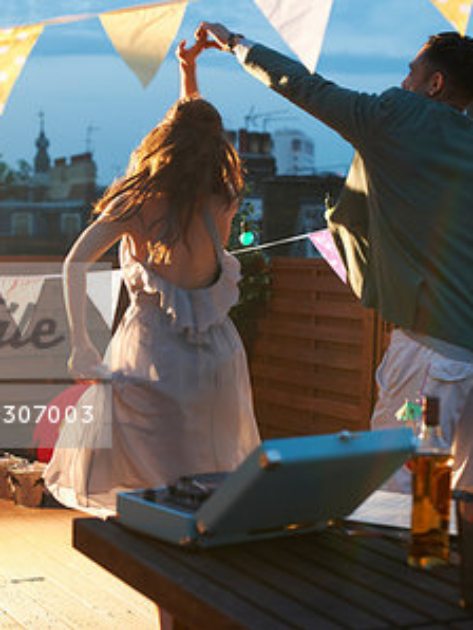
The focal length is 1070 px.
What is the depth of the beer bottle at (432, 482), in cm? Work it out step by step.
Opposite edges: (428, 396), (430, 568)
Physical span ≈ 24.5 cm
Apparent span = √((430 - 428)² + (568 - 396)²) = 172 px
Distance from the camera = focal length · physical span / apparent span = 1070 · 24.5 / 172 = 152.4 cm
